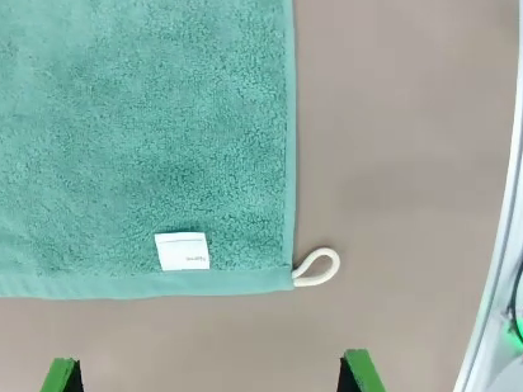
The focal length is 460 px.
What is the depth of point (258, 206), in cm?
28.0
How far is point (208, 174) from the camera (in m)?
0.273
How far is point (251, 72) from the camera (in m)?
0.250
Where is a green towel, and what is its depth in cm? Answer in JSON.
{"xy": [57, 97], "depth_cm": 25.7}
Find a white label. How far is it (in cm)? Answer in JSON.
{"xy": [182, 250], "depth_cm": 29.2}
